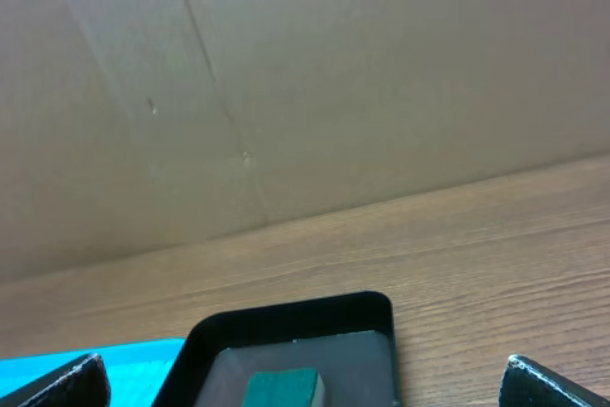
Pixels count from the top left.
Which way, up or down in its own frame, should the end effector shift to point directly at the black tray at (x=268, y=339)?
Down.
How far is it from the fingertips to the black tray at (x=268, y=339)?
About 31.1 cm.
